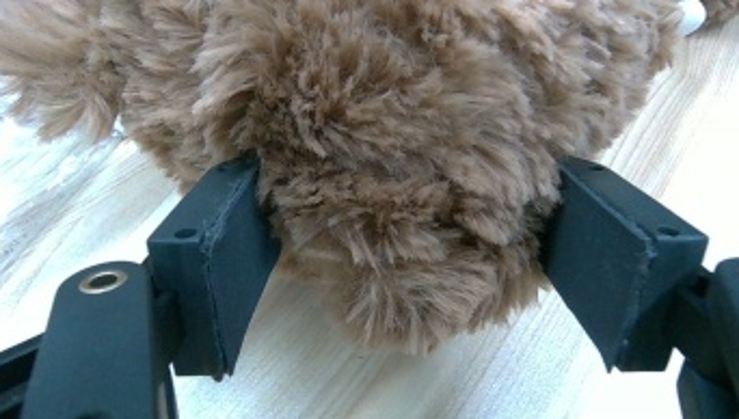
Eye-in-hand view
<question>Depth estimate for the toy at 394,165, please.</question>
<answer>Roughly 3.6 in from the viewpoint.</answer>
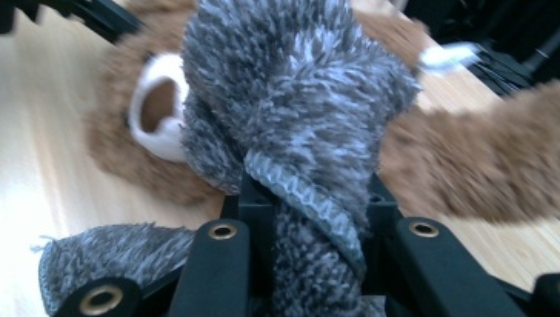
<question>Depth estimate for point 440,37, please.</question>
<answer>Roughly 65.3 in from the viewpoint.</answer>
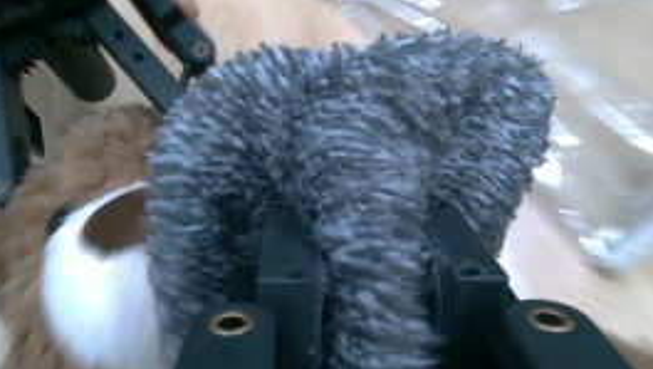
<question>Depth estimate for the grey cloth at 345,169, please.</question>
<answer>Roughly 3.5 in from the viewpoint.</answer>
